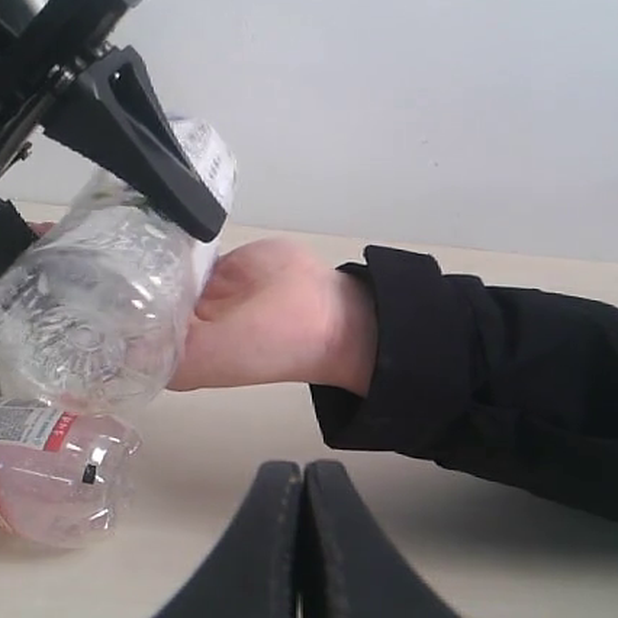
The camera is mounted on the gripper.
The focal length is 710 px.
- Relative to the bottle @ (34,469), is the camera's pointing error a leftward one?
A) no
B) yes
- A
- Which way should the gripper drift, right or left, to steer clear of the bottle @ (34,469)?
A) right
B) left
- A
